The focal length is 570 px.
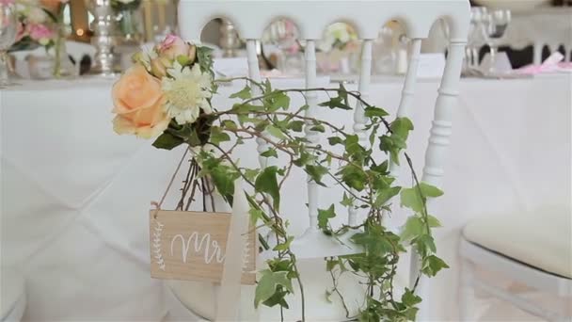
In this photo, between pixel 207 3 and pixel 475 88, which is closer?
pixel 207 3

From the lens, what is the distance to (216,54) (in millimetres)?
2043

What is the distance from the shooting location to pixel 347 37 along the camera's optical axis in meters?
1.75

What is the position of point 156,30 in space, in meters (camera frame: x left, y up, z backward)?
(0.59, 0.59, -2.58)

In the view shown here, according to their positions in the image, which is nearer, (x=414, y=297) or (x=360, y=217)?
(x=414, y=297)

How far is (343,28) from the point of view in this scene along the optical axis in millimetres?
1723

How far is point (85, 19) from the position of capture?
184cm

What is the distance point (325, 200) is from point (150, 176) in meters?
0.31

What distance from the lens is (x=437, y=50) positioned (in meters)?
2.40

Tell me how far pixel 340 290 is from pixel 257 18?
377mm

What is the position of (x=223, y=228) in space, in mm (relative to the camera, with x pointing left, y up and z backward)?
(67, -73, -615)

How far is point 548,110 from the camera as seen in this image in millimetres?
1140

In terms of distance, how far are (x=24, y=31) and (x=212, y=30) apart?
1.85 metres

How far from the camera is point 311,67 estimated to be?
28.2 inches

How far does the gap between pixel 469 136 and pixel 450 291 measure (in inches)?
13.0

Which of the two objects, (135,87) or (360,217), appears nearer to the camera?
(135,87)

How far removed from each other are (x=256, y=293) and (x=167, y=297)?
52 cm

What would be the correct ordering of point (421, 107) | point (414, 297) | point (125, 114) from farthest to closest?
point (421, 107)
point (414, 297)
point (125, 114)

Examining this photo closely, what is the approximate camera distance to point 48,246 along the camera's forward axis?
945 mm

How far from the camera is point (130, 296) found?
1.01 m

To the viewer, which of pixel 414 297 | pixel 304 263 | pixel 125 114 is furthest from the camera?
pixel 304 263

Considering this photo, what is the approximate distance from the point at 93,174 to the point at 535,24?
292cm

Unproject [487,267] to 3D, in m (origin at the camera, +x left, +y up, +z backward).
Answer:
(-0.41, -0.22, -1.16)
